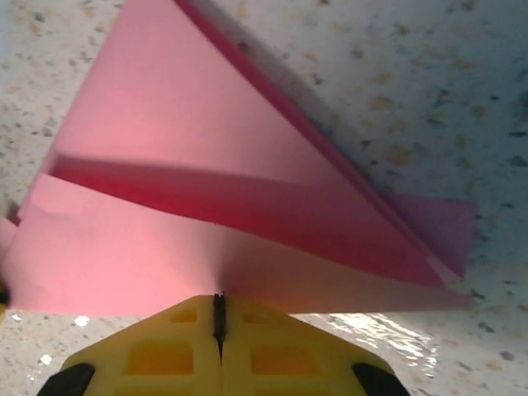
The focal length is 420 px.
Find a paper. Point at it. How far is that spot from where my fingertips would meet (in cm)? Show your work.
Where the fingertips would meet: pixel (222, 318), depth ≈ 9.3 cm
Paper: pixel (178, 136), depth ≈ 8.6 cm
Ahead = object depth − fingertip depth = 8.6 − 9.3 = -0.7 cm
Right of the fingertips ≈ -0.9 cm
Down from the fingertips ≈ -4.0 cm
Total distance = √(ahead² + right² + down²) = √((-0.7)² + (-0.9)² + (-4.0)²) = 4.2 cm
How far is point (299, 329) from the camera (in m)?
0.073
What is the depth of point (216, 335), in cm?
7.2
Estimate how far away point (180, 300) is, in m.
0.106
